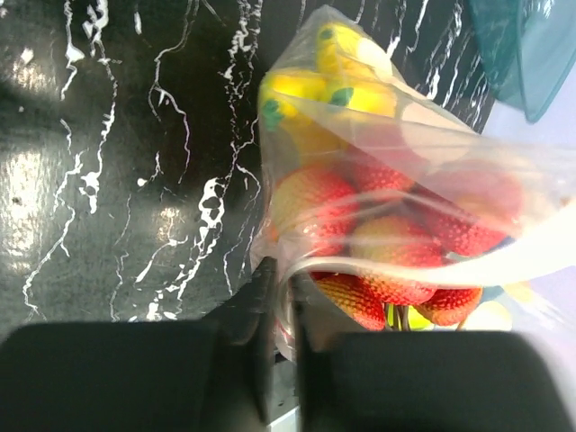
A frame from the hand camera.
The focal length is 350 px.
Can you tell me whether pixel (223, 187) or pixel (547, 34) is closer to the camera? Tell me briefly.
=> Pixel (223, 187) is closest.
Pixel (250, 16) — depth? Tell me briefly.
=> Somewhere near 24.3 centimeters.
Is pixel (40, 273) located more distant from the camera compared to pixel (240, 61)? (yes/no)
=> No
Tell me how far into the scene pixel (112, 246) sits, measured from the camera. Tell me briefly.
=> Depth: 24.0 centimeters.
